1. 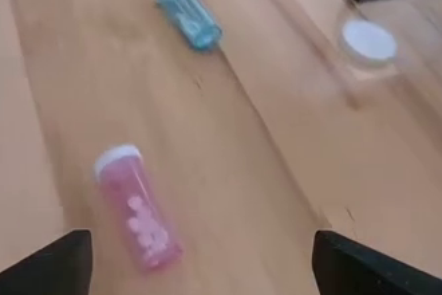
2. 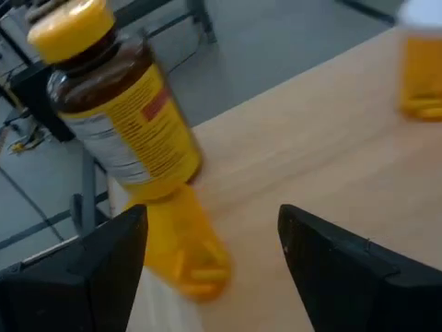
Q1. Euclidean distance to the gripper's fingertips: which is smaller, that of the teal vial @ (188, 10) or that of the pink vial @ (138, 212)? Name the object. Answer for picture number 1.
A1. The pink vial.

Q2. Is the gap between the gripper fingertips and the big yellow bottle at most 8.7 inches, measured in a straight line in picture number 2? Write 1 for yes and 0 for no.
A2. 1

